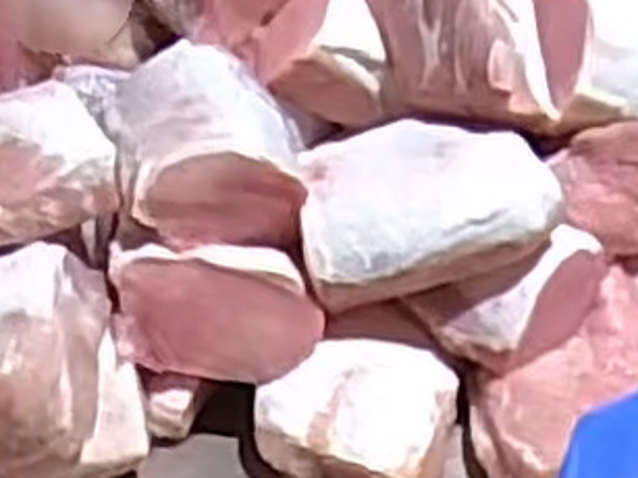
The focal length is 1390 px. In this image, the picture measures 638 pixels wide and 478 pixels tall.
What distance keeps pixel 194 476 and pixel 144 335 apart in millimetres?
95

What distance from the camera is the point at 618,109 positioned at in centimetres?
85.5

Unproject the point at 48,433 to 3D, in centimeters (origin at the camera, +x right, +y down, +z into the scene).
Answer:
(-14.9, 10.7, 76.6)

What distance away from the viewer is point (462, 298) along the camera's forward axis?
847 mm

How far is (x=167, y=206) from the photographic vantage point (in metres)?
0.831

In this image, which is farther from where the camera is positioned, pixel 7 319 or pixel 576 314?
pixel 576 314

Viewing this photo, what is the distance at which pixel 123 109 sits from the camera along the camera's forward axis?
35.19 inches

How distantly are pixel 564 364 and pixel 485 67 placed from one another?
0.606 ft

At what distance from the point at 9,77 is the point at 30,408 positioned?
33.7cm

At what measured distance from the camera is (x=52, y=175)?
2.689 feet

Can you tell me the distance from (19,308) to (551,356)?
316mm

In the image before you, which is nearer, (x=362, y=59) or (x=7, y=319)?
(x=7, y=319)

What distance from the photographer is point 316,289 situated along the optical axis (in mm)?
833

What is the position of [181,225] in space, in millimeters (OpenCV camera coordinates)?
(-83, -8, 841)

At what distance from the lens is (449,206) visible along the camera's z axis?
0.815m

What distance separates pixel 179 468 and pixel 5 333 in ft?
0.514

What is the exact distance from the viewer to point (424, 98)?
881 mm

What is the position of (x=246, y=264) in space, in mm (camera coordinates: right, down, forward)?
(-44, 16, 843)

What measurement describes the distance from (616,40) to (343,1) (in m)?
0.185

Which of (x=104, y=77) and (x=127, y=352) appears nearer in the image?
(x=127, y=352)

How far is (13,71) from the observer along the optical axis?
1010 mm
